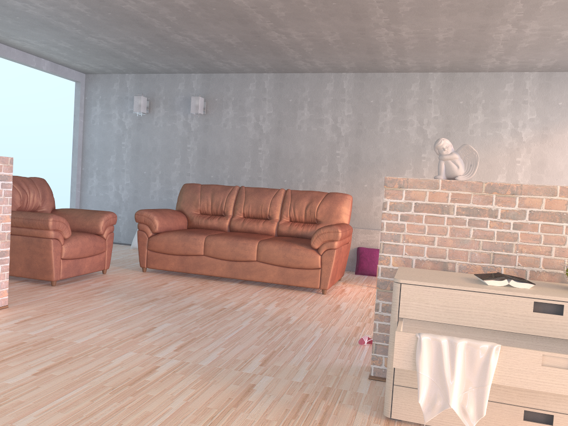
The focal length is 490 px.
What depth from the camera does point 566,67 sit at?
5.32 meters

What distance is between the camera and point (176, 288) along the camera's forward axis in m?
4.45

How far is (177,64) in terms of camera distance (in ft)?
20.8

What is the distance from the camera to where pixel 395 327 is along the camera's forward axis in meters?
2.07

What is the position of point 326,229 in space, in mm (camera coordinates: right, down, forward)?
(397, 156, 4542)

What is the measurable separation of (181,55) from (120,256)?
8.38 ft

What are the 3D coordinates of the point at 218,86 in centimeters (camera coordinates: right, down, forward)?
(-89, -172, 669)

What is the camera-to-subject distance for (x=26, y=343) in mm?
2765

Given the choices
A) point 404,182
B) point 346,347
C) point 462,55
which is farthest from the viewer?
point 462,55

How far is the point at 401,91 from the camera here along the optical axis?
601 centimetres

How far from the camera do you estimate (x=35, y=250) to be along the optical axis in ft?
13.7

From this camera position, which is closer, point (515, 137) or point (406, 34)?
point (406, 34)

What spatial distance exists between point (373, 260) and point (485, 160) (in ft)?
5.77

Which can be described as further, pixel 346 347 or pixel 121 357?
pixel 346 347

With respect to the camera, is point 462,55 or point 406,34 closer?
point 406,34

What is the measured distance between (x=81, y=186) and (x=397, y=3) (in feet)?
17.8

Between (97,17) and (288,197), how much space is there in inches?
102

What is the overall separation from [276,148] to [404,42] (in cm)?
225

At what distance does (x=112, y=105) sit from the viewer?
7.17 metres

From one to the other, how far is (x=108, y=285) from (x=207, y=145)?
114 inches

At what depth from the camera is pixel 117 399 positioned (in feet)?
7.01

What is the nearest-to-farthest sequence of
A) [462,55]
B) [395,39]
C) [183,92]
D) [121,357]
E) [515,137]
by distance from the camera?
1. [121,357]
2. [395,39]
3. [462,55]
4. [515,137]
5. [183,92]

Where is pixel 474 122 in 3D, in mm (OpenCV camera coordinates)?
(2243, -1068, 5791)
